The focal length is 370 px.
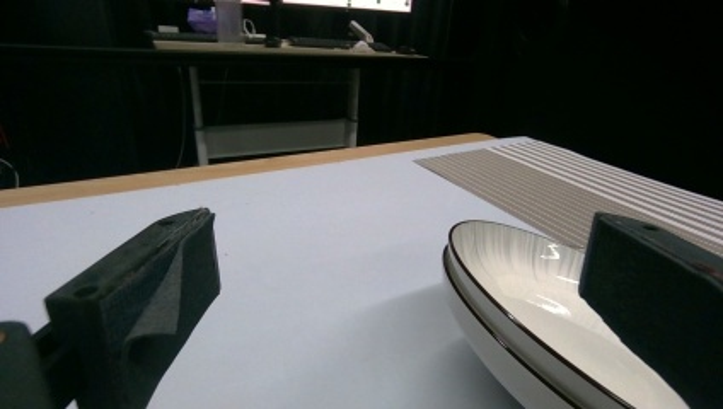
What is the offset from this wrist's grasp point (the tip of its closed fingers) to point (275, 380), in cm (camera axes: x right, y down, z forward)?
(-5.6, 8.8, 8.6)

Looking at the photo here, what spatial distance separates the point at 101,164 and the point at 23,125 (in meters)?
0.269

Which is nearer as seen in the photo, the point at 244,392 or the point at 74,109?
the point at 244,392

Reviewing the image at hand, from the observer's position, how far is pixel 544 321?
0.235 metres

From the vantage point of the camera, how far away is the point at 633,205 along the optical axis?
0.441 m

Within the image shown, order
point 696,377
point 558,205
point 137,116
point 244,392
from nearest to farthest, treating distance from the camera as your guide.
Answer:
point 696,377
point 244,392
point 558,205
point 137,116

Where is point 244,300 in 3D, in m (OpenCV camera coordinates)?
(-0.080, 0.066, 0.253)

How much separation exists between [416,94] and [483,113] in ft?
2.305

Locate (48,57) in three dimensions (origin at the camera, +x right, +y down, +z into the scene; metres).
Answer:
(-0.750, -0.355, 0.880)

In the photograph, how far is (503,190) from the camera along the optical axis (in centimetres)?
45.7

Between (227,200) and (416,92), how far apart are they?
1824 mm

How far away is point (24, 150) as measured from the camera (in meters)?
1.375

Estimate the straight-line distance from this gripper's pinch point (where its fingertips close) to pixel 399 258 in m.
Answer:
0.206

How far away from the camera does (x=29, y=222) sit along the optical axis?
1.048 ft

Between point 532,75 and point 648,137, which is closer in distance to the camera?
point 648,137

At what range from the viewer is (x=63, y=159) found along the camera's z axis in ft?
4.643

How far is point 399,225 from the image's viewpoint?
1.195 ft

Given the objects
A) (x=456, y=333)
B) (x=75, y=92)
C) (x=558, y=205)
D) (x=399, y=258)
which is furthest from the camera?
(x=75, y=92)

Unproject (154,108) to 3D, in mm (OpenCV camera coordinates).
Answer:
(-862, -403, 1529)

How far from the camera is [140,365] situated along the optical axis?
6.0 cm

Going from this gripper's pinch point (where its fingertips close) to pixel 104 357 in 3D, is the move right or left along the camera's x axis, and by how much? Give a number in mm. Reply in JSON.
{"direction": "left", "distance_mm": 47}

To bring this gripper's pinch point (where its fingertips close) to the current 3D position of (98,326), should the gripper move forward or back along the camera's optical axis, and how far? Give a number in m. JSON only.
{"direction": "back", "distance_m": 0.061}

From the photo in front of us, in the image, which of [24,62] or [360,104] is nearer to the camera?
[24,62]

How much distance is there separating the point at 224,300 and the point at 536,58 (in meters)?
1.196

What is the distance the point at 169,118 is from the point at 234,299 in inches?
61.44

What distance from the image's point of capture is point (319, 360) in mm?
214

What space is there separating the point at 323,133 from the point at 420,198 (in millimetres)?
1546
